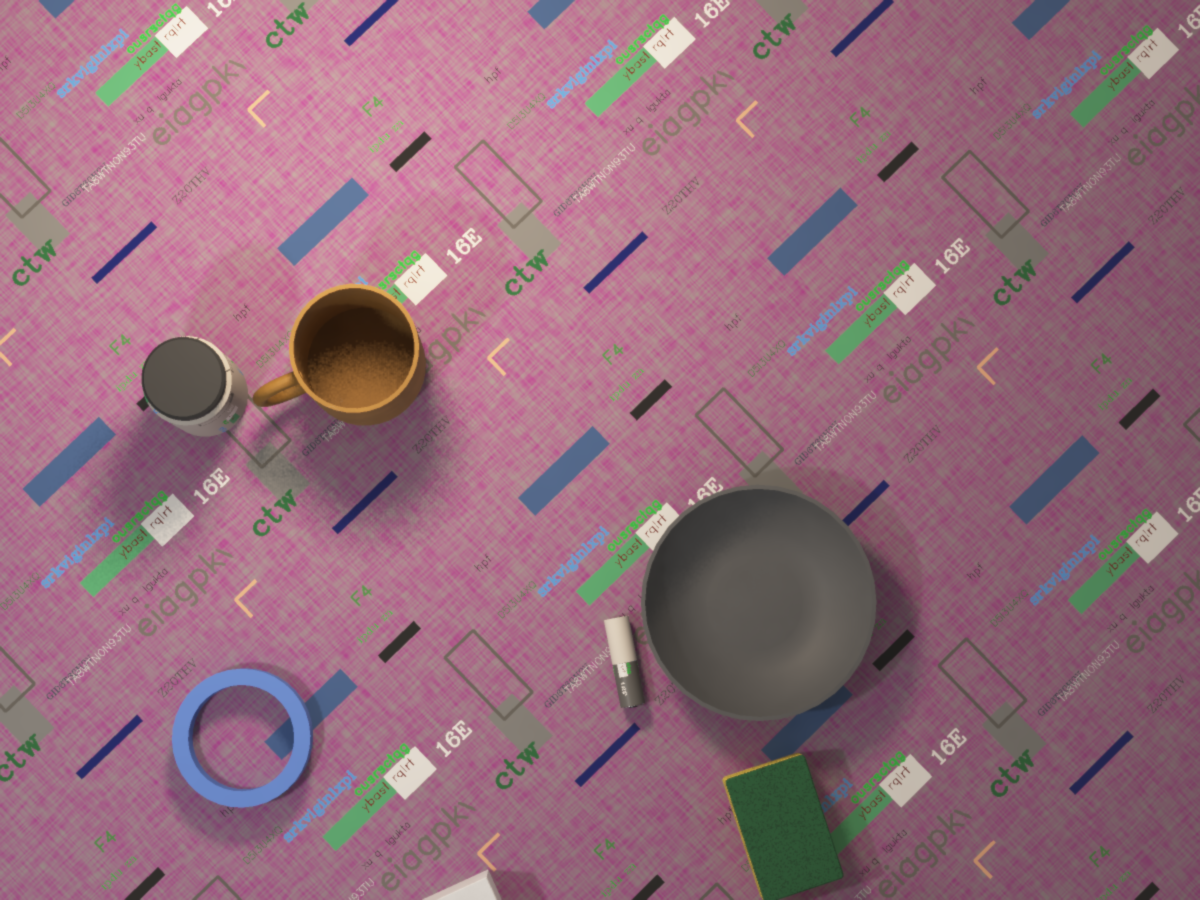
The bowl @ (758,602) lies at a distance from the mug @ (352,357) of about 1 foot.
The spot at (30,44) appears at a camera distance of 6 feet.
From the spot at (592,455) to the sponge @ (783,827) it is 1 foot.
Measured in 3D, the distance from the spot at (710,522) to the spot at (30,44) is 2 feet.
Going straight from the spot at (293,691) to the spot at (791,711) covers 1 foot.
From where the picture was taken, the bowl @ (758,602) is about 6 feet away.
The spot at (776,309) lies at roughly 6 feet from the camera.
